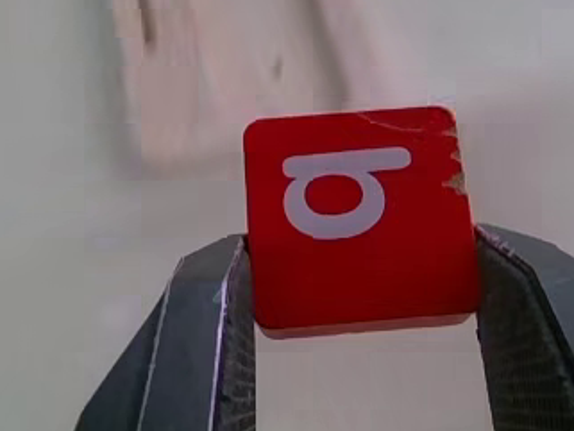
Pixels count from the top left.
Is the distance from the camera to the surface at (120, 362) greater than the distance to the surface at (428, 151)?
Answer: no
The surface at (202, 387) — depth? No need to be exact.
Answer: 7cm
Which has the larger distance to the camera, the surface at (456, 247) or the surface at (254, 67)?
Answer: the surface at (254, 67)
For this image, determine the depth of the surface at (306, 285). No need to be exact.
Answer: 10cm
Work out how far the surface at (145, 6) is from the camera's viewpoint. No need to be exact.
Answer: 18cm
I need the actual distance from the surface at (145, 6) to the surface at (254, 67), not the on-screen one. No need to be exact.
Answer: 3cm
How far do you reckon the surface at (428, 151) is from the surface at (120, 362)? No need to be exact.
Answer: 6cm
